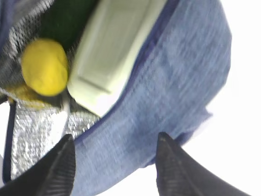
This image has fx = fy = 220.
1. Should the hand be moved left or right to match up with the cucumber at (66, 20)?
That's left.
2. How far in front of the end effector tip, along its axis, is the cucumber at (66, 20) (mm)?
I'd say 158 mm.
